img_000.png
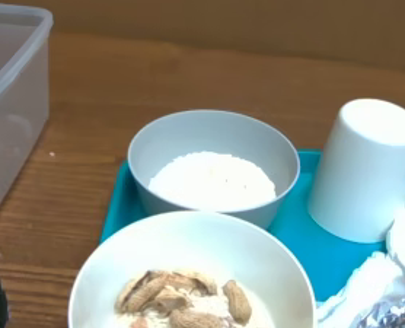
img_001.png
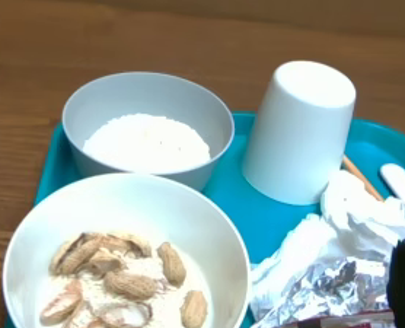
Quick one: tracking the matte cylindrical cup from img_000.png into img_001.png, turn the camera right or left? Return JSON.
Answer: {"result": "left"}
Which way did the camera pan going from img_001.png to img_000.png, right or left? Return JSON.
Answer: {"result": "left"}
